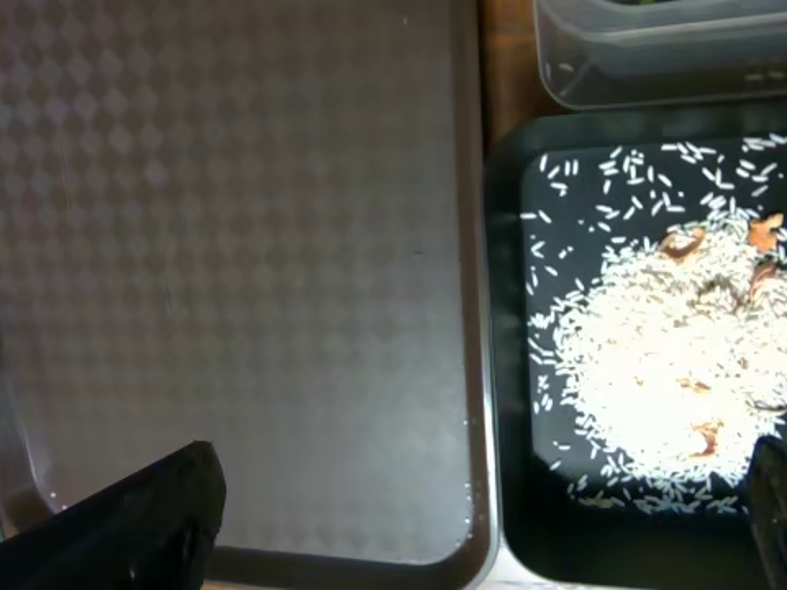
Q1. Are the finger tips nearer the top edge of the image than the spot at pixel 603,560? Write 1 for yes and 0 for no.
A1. 1.

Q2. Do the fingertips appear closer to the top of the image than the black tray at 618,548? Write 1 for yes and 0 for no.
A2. 1.

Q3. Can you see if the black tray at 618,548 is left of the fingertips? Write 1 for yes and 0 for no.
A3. 0

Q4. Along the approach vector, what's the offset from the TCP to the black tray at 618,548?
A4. Along where the gripper points, the separation between its tips and the black tray at 618,548 is 101 millimetres.

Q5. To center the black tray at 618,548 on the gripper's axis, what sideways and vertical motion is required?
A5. The alignment correction needed for the black tray at 618,548 in the gripper's frame is 66 millimetres to the right and 136 millimetres down.

